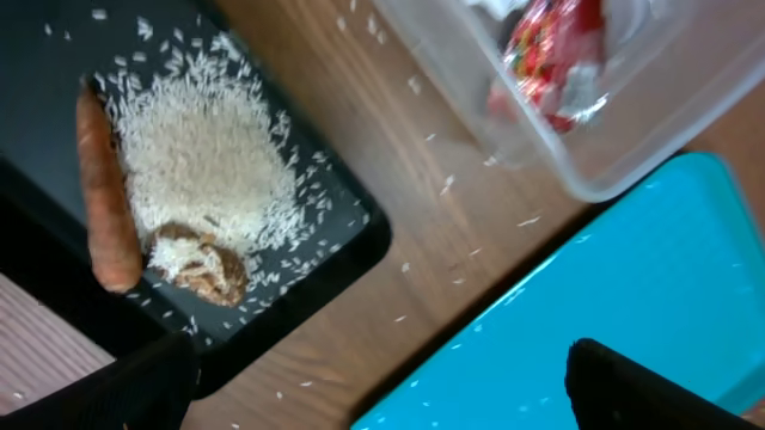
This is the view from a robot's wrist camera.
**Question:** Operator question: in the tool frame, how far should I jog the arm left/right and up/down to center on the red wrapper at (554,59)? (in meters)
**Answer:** right 0.113 meters, up 0.053 meters

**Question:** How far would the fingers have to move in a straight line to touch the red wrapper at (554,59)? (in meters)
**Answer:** about 0.239 meters

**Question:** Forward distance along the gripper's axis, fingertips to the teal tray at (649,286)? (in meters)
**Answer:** about 0.219 meters

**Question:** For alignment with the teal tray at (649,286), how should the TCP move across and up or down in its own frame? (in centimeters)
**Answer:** right 24.5 centimeters, down 14.1 centimeters

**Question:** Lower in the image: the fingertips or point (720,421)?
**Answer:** point (720,421)

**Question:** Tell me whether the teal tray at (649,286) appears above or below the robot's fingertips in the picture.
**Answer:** above

